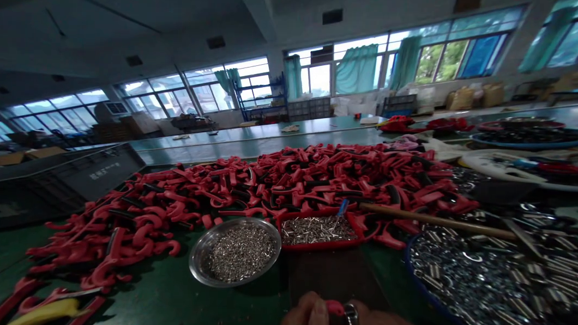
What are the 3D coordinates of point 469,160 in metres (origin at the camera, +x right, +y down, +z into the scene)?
(0.609, -0.006, 0.634)

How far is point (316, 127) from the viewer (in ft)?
20.40

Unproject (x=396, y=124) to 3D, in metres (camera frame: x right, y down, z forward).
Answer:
(0.734, -0.338, 1.282)

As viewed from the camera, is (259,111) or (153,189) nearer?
(153,189)

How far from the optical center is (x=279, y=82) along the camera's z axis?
5.05m

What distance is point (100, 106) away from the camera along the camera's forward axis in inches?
217.49

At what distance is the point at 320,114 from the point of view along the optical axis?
5.34 metres

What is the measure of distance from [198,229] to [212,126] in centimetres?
712.0

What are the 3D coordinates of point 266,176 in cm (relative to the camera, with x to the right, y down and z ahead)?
(-8.7, 7.1, 61.9)

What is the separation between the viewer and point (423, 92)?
5.04 m

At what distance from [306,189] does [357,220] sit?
0.17 metres

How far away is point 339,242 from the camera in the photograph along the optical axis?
33.9 cm

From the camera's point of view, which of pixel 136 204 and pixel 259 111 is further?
pixel 259 111

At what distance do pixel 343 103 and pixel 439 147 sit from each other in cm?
530.9

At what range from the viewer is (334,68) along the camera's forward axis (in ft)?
17.94

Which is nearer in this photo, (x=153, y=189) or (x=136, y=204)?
(x=136, y=204)

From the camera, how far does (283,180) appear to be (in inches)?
22.72

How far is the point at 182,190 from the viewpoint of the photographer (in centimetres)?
54.2

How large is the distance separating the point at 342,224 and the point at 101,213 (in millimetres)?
631

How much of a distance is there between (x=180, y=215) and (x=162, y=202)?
0.11 m

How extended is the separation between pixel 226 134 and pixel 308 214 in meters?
6.67
